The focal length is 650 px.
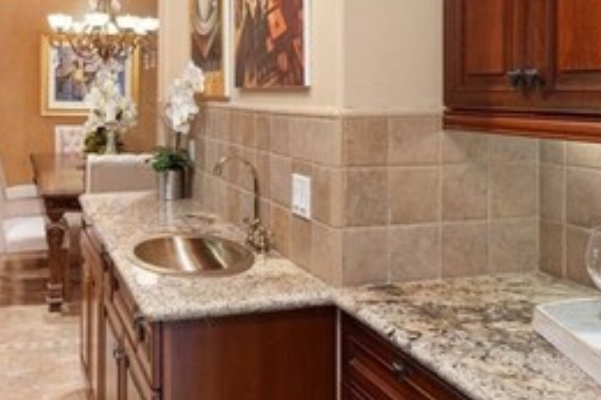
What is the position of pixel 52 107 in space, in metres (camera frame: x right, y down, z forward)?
(-2.77, -1.02, 6.88)

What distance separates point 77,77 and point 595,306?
248 inches

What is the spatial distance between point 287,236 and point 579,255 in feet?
2.61

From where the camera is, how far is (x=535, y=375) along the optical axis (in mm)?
1335

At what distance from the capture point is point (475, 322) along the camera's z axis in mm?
1599

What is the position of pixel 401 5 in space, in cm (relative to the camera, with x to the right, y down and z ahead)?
(27, -54, 179)

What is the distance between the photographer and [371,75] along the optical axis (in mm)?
1781

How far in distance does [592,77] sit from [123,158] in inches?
99.6

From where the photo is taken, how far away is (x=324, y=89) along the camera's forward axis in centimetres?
185

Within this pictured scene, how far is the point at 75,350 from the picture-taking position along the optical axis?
3669 mm

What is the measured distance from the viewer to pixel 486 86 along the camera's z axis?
66.3 inches

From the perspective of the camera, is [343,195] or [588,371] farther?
[343,195]

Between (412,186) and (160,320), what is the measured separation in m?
0.76

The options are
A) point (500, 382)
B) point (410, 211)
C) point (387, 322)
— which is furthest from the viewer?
point (410, 211)

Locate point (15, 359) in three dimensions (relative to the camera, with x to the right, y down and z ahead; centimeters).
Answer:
(-155, 85, 350)

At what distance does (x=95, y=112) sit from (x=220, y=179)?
1.64 metres

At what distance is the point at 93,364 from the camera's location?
2750 mm

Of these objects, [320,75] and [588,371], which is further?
[320,75]

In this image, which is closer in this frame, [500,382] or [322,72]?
[500,382]

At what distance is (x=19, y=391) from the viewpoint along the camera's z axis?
125 inches

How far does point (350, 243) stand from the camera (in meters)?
1.79

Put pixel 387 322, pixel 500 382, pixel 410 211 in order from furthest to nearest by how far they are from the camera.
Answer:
1. pixel 410 211
2. pixel 387 322
3. pixel 500 382

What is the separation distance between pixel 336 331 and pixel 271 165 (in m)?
0.63
